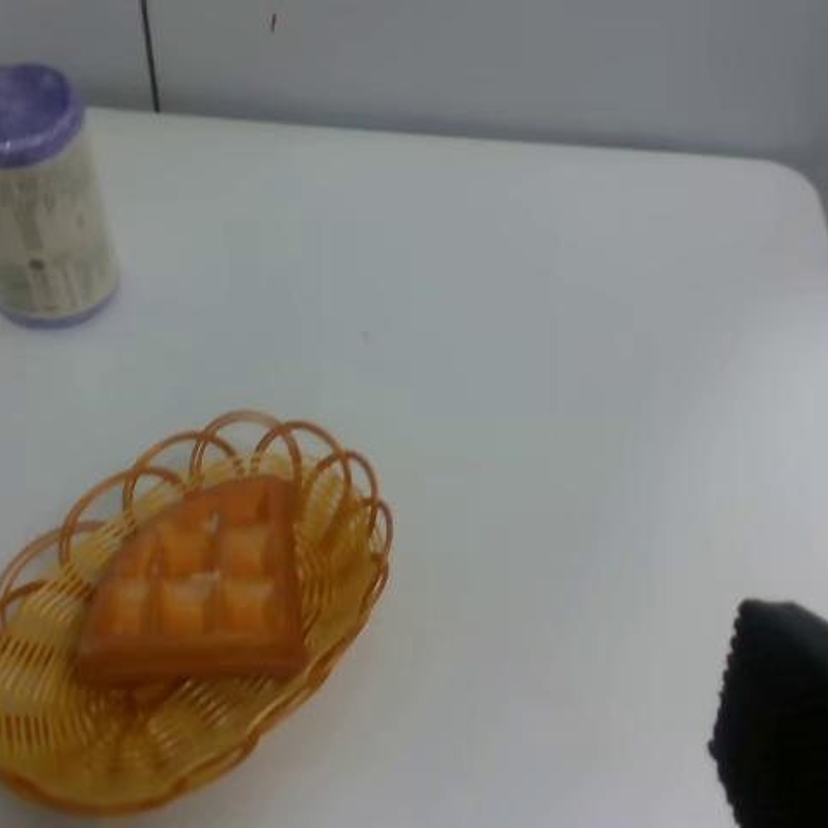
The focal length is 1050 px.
**Question:** Is the waffle seen at (202, 587) less than 5 in away from the gripper tips or not?
**Answer:** no

**Question:** Is the gripper going to be short of the basket seen at (345, 478) even after moving 27 in in the direction it points?
**Answer:** no

**Question:** Is the basket seen at (345, 478) further left than the gripper is?
**Answer:** no

